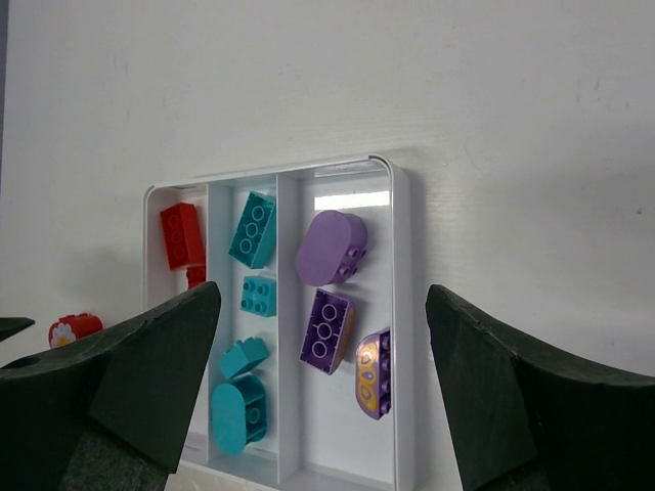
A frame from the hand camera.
The way the purple brick at (333, 248) must go, vertically in the frame, to land at the tray at (321, 445) is down.
Sliding the purple rounded lego at (374, 350) over to the purple brick at (333, 248) would move it in the image in this vertical direction: up.
